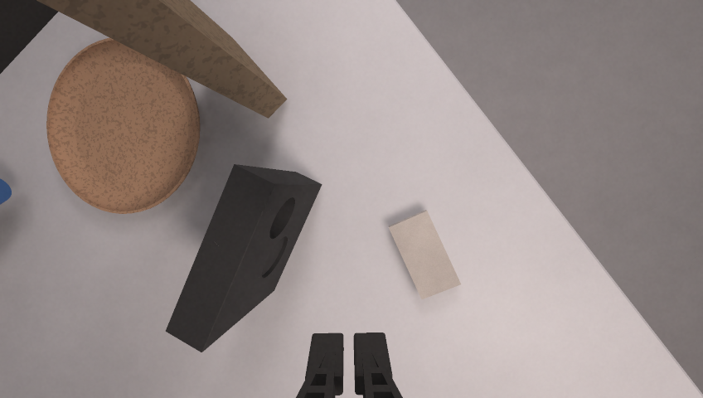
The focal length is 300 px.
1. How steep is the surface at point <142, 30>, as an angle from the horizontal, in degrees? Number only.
90
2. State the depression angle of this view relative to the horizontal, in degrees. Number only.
81
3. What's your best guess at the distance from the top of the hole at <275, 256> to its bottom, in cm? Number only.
0.3
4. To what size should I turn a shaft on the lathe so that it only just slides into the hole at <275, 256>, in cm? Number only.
3.4
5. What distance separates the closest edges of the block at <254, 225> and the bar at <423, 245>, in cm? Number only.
6.6
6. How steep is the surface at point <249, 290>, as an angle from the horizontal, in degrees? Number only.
90
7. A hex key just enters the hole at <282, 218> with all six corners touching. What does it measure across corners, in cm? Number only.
3.0
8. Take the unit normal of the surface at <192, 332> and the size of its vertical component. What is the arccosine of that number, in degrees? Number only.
0
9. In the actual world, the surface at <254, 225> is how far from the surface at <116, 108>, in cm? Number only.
22.9
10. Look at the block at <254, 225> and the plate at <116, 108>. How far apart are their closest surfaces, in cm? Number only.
8.4
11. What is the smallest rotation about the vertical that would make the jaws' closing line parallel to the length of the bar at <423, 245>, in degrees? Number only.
65
